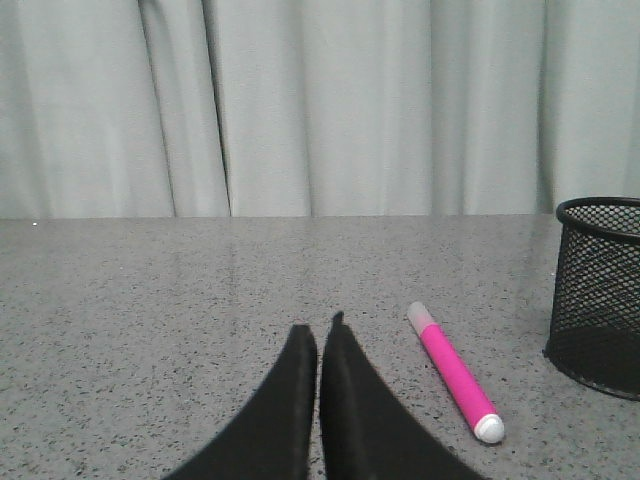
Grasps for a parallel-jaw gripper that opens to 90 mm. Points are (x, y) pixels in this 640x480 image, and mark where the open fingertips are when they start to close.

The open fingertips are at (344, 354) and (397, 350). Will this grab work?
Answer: No

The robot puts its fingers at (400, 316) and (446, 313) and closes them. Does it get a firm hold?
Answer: No

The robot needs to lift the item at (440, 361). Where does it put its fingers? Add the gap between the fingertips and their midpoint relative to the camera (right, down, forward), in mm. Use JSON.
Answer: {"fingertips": [[413, 360], [468, 356]], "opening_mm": 36, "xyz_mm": [77, 88, 316]}

